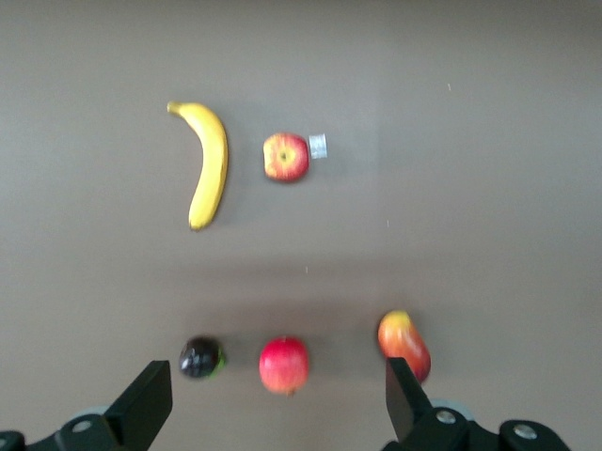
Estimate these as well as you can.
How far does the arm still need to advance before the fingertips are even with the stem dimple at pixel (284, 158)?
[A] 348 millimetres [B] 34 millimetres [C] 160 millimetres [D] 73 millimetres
[A]
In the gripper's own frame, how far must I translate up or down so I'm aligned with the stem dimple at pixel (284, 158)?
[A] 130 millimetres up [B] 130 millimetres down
[A]
